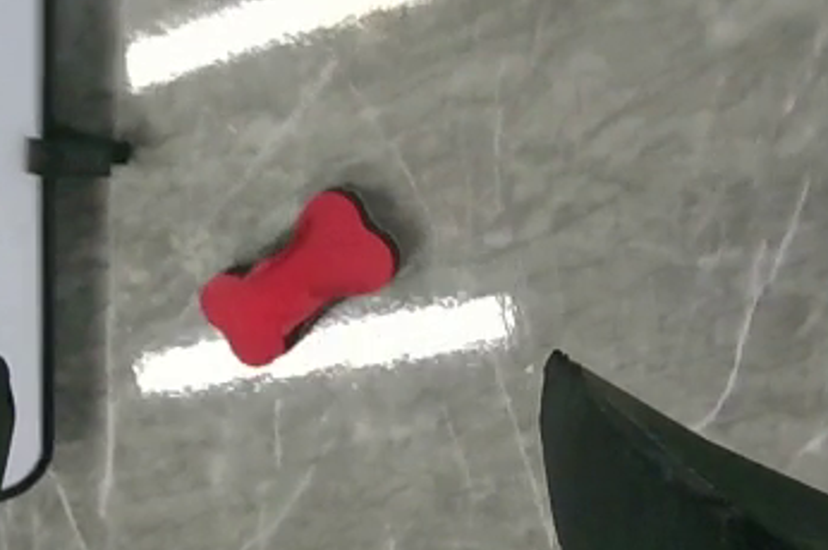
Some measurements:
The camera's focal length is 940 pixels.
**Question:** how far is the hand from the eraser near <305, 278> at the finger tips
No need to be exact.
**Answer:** My estimate: 17 cm.

